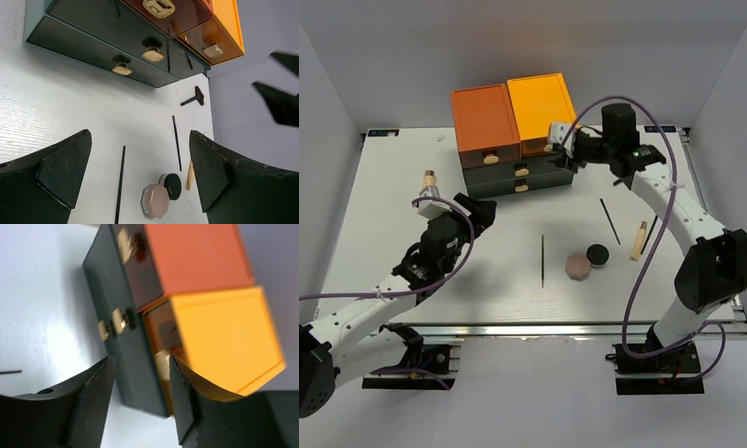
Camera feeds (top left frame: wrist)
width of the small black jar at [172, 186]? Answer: I'd put it at 2.6 inches.
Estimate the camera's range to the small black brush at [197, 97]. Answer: I'd estimate 27.8 inches.
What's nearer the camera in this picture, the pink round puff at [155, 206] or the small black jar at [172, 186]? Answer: The nearer one is the pink round puff.
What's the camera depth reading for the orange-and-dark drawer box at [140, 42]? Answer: 11.6 inches.
